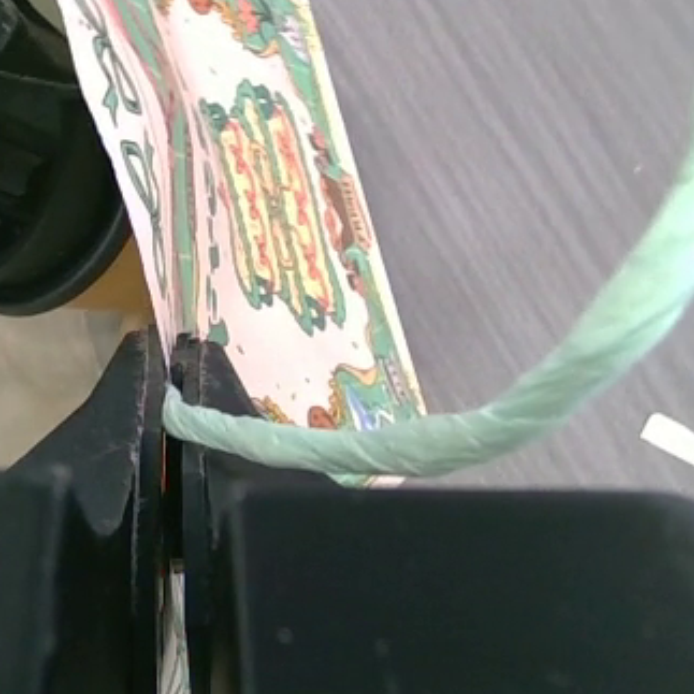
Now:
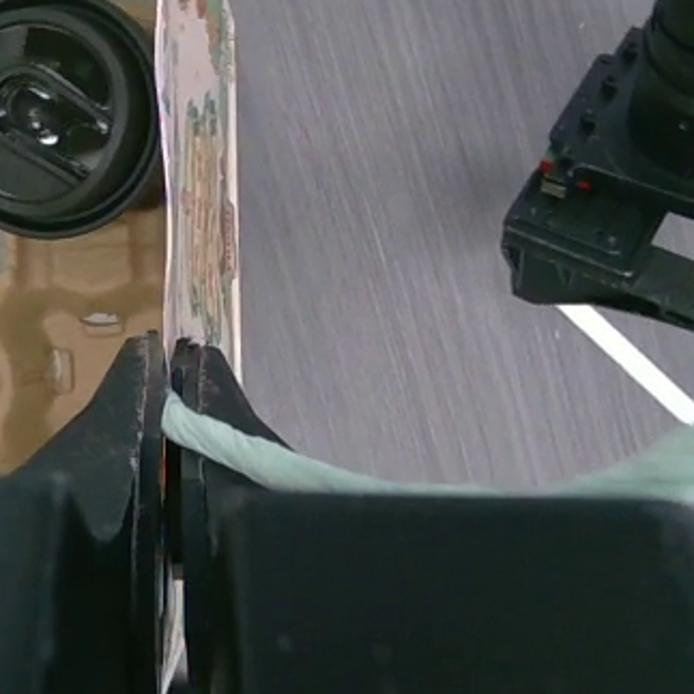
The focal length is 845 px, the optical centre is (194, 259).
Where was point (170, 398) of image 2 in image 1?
on the gripper
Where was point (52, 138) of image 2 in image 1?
hidden
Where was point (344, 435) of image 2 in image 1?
hidden
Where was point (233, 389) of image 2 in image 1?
on the gripper
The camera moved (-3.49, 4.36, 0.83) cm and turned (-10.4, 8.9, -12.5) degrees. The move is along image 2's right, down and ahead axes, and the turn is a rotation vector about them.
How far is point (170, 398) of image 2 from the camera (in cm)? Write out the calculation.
Same point in image 1: it moves with the camera, so can't triangulate
Depth by eye ≈ 11.2 cm
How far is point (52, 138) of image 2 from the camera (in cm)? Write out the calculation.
Same point in image 1: hidden, so can't triangulate
Depth by eye ≈ 28.6 cm
